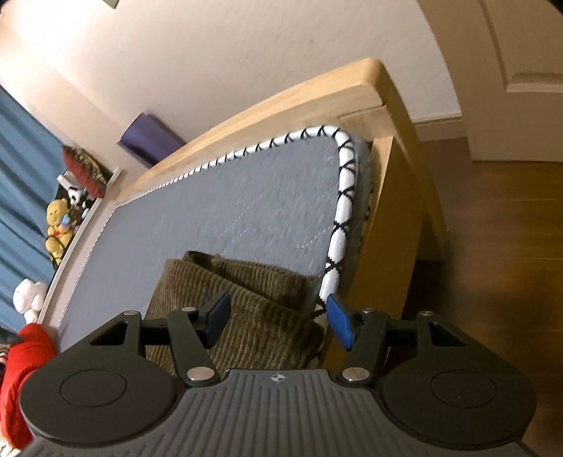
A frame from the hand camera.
1. Determine whether pixel [77, 132] is positioned at a distance of less than 400 mm from the camera. Return JSON.
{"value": false}
2. How far from the camera would you say pixel [388, 171] is in millimeters? Return JSON.
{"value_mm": 209}
3. What is the distance between the camera and pixel [82, 306] in millimeters? Return JSON.
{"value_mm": 643}
